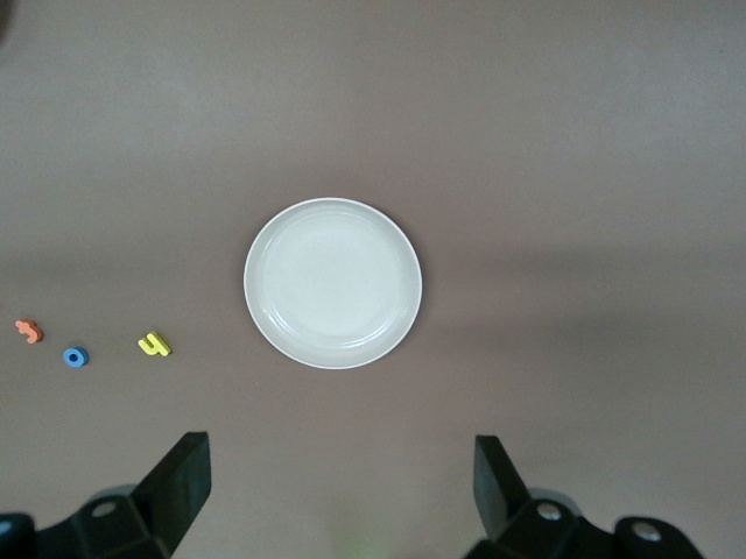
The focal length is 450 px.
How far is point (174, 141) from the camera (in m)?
0.490
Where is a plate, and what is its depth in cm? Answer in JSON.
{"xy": [332, 276], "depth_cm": 52.3}
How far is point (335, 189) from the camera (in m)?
0.500
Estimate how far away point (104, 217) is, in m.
0.515
